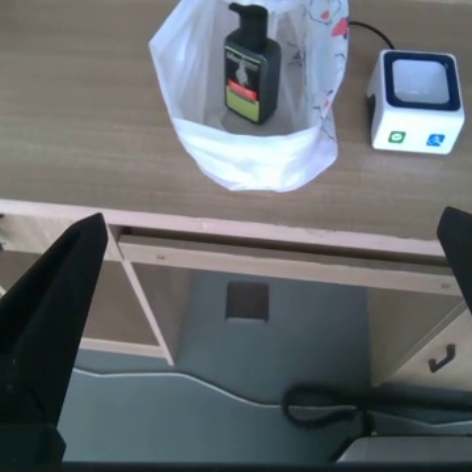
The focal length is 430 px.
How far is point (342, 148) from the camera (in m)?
0.505
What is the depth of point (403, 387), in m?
1.014
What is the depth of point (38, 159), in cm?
48.8
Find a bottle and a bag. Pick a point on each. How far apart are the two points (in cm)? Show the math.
Bottle: at (252, 51), depth ≈ 44.6 cm
Bag: at (270, 156), depth ≈ 40.1 cm
Offset in the image plane ≈ 11.9 cm
Depth offset = 44.6 - 40.1 = 4.5 cm
Straight-line distance = √(offset in the image plane² + depth offset²) = √(11.9² + 4.5²) = 12.7 cm
